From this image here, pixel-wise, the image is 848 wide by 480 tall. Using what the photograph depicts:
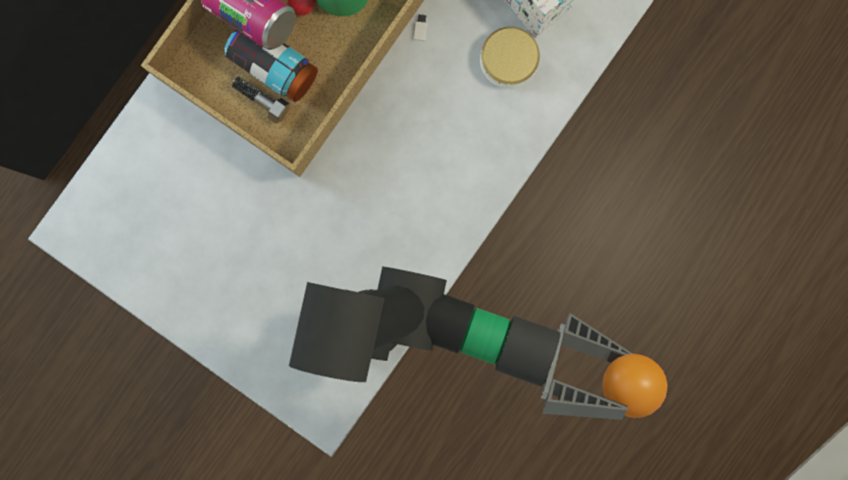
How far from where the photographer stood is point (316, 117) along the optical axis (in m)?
1.520

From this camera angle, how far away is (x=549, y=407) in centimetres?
109.4

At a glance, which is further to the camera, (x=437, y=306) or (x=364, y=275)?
(x=364, y=275)

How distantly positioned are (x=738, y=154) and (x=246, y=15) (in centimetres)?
133.7

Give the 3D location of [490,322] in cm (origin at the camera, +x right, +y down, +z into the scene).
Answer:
(7.2, 9.0, 113.0)

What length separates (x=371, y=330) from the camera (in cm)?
95.2

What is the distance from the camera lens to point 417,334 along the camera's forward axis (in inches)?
44.21

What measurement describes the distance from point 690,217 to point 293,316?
3.783 ft

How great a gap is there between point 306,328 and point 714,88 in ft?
5.434

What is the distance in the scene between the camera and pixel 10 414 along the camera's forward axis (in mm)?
2305

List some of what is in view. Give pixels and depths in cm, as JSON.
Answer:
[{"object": "plug", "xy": [420, 28], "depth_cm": 152.4}, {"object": "can", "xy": [509, 57], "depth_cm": 149.4}]

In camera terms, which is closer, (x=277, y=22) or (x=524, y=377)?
(x=524, y=377)

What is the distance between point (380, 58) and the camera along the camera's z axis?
150.8cm

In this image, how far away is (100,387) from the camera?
7.575ft

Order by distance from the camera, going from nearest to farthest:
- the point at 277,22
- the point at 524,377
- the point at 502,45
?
the point at 524,377, the point at 277,22, the point at 502,45

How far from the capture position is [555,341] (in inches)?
44.16

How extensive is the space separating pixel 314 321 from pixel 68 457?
157.6 cm

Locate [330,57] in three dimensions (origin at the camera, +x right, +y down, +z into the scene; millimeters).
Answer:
(-137, -267, 1526)
